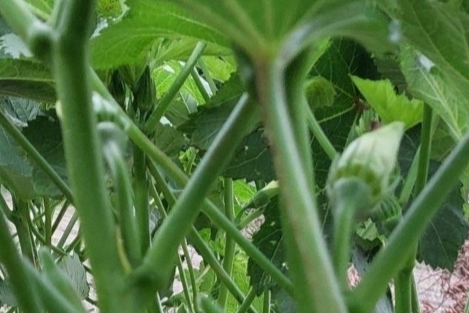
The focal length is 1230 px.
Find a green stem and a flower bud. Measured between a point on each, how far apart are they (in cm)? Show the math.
Green stem: pixel (105, 285), depth: about 59.3 cm
Flower bud: pixel (369, 160), depth: about 61.9 cm
Difference across the image: about 14.4 cm
Depth difference = 61.9 - 59.3 = 2.6 cm
Distance = sqrt(difference across the image^2 + depth difference^2) = sqrt(14.4^2 + 2.6^2) = 14.6 cm
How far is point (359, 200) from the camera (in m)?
0.62
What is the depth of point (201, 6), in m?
0.61
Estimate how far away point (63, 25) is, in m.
0.61
